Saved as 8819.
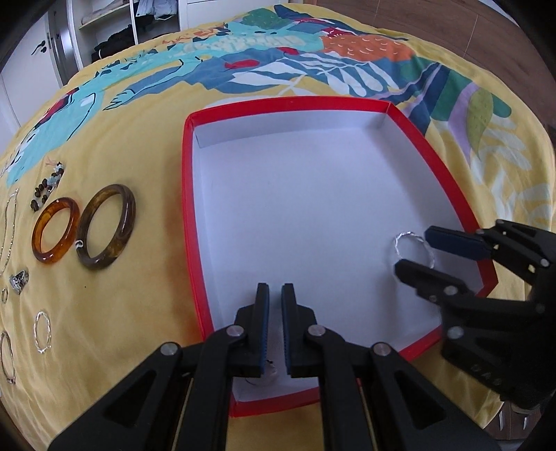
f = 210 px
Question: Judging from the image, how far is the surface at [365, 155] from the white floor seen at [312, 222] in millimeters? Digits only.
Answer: 98

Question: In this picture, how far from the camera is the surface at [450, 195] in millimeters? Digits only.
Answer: 138

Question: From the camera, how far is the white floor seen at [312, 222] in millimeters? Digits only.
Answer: 150

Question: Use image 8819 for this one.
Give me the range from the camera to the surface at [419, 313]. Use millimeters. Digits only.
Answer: 121

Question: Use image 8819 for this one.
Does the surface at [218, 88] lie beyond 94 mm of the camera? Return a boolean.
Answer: true

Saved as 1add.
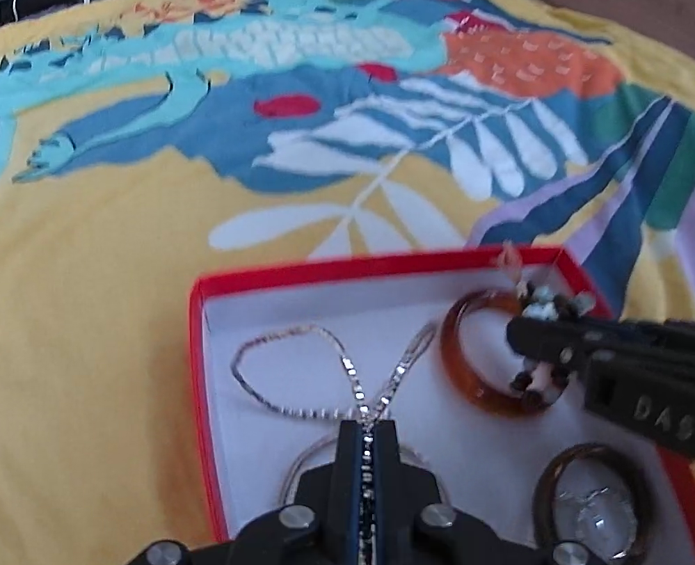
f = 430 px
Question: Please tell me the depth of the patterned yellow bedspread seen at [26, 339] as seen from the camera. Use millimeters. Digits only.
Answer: 182

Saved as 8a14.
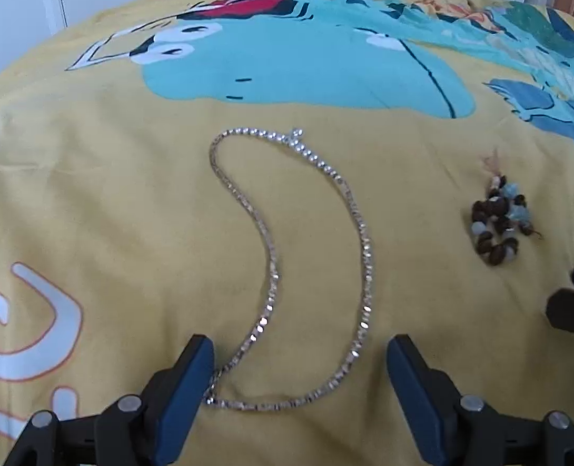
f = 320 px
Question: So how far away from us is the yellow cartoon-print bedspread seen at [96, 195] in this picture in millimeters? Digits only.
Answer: 160

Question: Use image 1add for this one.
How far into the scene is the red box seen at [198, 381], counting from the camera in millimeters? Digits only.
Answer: 149

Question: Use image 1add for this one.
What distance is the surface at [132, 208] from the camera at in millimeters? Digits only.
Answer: 252

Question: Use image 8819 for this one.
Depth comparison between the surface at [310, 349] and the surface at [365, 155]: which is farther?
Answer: surface at [365, 155]

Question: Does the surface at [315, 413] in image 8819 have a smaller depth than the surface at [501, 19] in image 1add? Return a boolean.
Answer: true

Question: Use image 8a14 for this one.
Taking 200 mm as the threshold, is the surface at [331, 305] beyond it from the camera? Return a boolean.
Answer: false

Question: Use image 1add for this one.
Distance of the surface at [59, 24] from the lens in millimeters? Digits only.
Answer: 612

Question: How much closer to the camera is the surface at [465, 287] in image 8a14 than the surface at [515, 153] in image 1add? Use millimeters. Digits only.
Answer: 228

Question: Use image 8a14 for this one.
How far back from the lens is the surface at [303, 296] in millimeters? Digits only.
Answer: 128

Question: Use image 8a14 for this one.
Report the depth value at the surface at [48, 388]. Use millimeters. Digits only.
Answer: 94

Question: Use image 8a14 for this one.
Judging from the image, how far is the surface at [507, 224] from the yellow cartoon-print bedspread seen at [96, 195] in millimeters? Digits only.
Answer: 233

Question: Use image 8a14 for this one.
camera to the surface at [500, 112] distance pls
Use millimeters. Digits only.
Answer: 237

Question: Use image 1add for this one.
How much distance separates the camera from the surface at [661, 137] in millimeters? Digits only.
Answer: 345

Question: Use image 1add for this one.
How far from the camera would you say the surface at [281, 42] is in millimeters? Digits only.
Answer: 495

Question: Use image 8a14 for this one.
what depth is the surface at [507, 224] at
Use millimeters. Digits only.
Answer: 152

